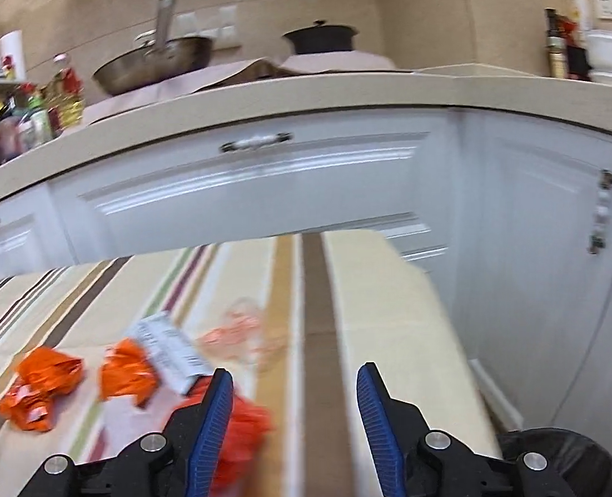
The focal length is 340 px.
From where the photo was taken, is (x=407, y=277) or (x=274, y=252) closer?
(x=407, y=277)

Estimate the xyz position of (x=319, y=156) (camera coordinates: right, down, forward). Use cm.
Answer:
(2.5, -16.5, 59.8)

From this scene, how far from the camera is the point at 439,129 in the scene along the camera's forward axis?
2.047 ft

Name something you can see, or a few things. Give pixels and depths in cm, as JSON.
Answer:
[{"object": "white cabinet doors", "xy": [540, 252], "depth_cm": 48.6}, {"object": "metal pan", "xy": [156, 64], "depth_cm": 62.0}, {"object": "black lidded pot", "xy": [320, 39], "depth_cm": 73.6}]

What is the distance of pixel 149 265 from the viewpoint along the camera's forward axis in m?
0.427

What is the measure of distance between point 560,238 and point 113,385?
1.963ft

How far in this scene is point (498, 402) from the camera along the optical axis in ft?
2.053

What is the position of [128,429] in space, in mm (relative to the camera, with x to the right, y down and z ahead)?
(-93, 92, 142)

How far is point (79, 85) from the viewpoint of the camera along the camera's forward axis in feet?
2.309

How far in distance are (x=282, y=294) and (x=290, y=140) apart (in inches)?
13.45

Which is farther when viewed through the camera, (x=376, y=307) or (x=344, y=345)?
(x=376, y=307)

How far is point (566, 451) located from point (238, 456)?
476 mm

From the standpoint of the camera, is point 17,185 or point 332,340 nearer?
point 332,340

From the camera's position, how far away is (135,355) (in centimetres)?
20.9

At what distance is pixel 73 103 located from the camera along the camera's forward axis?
2.290 ft

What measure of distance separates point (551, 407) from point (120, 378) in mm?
675

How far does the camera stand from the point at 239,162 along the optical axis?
1.872ft

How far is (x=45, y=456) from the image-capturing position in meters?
0.152
